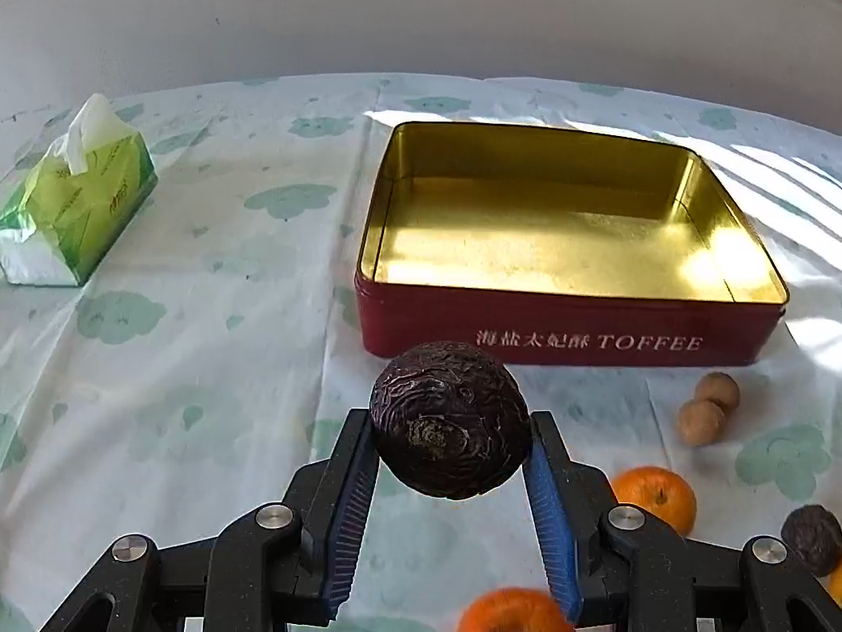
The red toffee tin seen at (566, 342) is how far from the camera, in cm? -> 23.5 centimetres
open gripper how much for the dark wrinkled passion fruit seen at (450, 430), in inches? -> 1.4 inches
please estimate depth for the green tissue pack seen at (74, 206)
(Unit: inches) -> 10.7 inches
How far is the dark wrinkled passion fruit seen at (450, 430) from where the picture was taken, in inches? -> 4.1 inches
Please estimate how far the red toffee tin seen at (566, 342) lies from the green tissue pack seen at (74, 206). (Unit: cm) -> 33.6 centimetres
